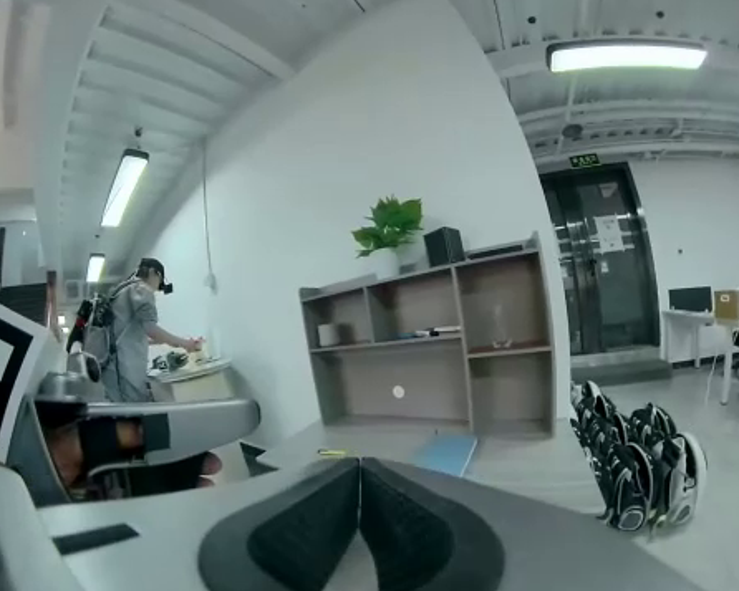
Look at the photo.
I want to know how far the point at (410, 461) is from the camera. (Unit: meters)
0.62
Where along the depth axis is the point at (352, 439), counting from the camera (meters)?
0.80
how far away is the point at (304, 320) from the point at (458, 118)
(Unit: meters)
1.00
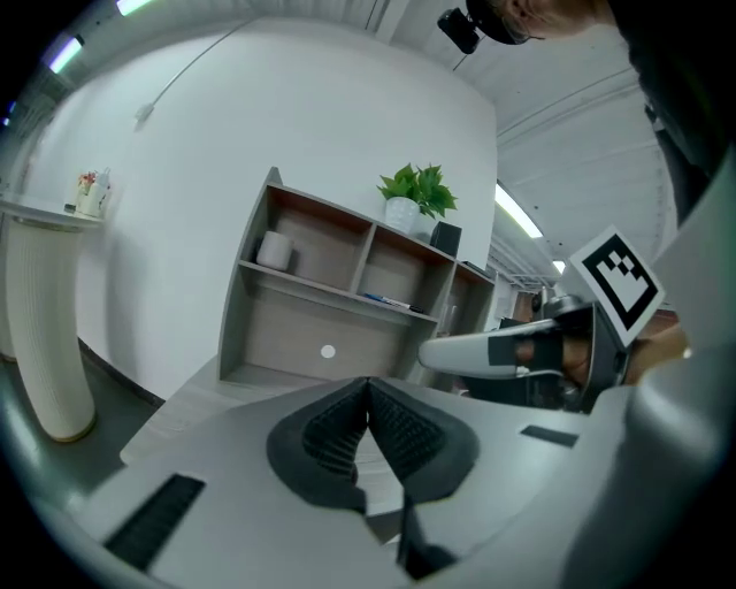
I want to know how far the point at (262, 374) is from the camera. (Unit: meters)
0.49
Where along the depth axis is the point at (314, 171), counting from the camera (meters)?
0.52
how far away is the point at (344, 394) from the point at (408, 253)
(Unit: meters)
0.60
